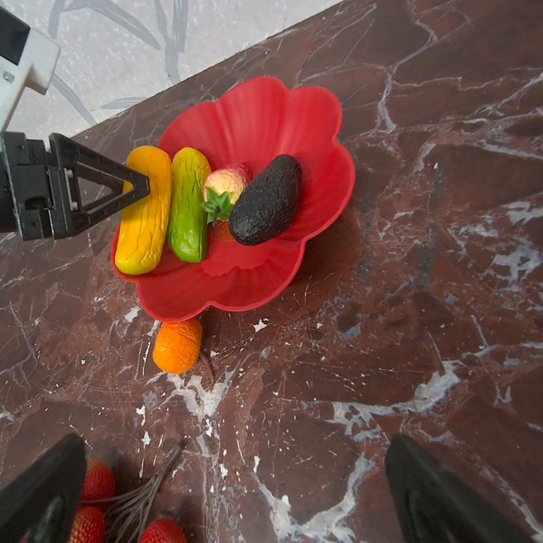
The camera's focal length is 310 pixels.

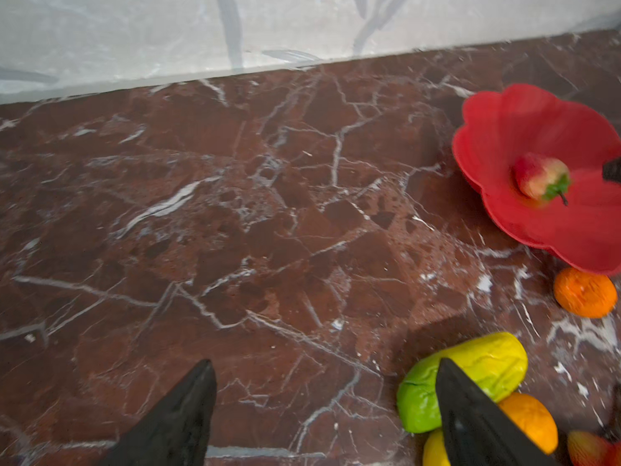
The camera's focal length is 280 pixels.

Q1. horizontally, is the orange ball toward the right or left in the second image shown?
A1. right

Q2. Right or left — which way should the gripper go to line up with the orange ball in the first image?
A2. left

